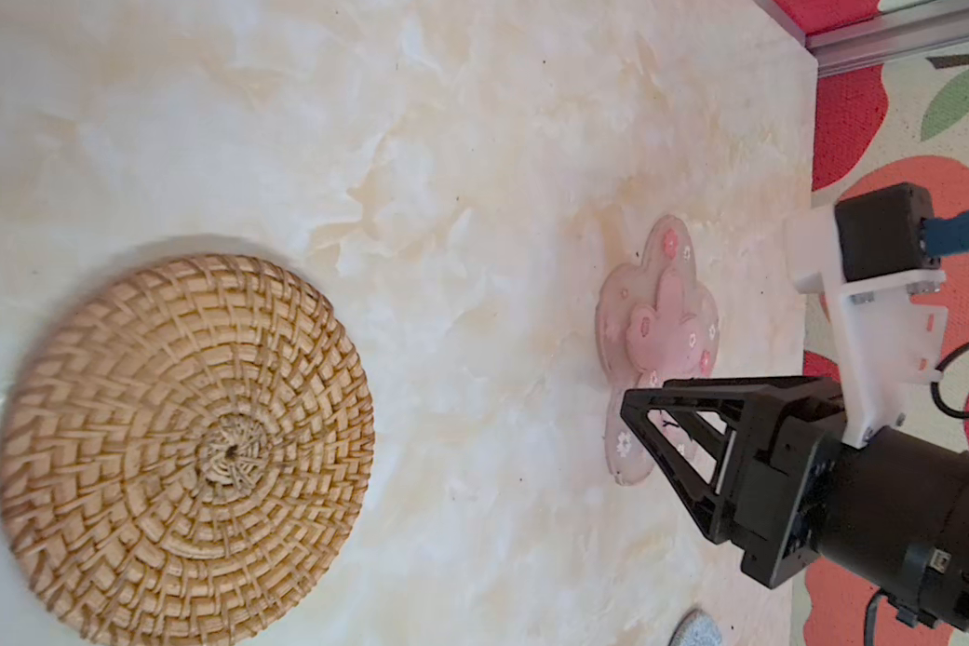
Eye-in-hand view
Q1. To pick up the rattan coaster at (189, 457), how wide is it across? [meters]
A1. 0.106 meters

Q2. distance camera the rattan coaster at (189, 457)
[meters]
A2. 0.175 meters

